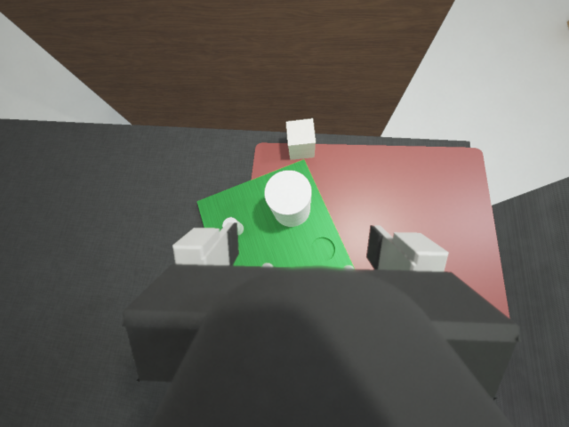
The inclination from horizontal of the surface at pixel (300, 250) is 0 deg.
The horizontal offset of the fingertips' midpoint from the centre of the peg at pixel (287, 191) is 7 centimeters.
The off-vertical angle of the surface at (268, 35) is 0 deg.
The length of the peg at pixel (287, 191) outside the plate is 7 centimeters.
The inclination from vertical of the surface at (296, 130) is 90 deg.
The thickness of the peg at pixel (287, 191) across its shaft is 5 centimeters.
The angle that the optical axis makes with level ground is 74 deg.
